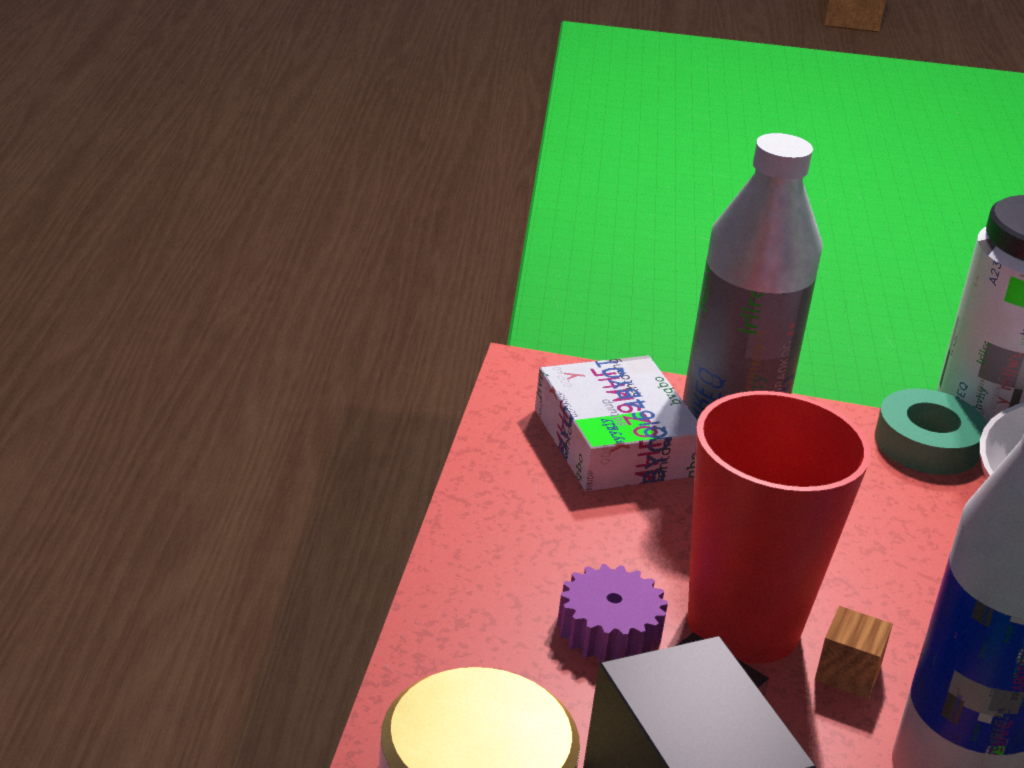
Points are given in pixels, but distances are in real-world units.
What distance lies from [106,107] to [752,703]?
2.69m

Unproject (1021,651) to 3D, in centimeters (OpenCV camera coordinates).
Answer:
(20.9, 11.0, 67.2)

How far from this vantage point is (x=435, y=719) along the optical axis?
0.70 m

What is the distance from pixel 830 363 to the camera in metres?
1.05

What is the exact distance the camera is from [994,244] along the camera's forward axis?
0.94 metres

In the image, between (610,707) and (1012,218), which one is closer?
(610,707)

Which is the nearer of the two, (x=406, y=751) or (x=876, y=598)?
(x=406, y=751)

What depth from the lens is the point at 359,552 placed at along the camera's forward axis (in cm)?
205.1

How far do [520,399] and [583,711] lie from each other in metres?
0.26

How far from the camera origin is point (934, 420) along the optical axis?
98.5 centimetres

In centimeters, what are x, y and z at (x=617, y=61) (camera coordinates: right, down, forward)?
(9.4, -28.7, 146.0)

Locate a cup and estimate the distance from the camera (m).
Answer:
(764, 524), 0.742 m

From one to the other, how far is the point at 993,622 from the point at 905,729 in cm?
8.9

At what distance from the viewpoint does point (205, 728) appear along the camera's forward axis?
1.77m

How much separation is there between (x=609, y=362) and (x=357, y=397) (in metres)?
1.41

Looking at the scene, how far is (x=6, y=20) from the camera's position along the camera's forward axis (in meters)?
3.42

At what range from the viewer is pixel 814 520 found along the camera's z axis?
0.74 m

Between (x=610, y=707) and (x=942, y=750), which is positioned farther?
(x=942, y=750)
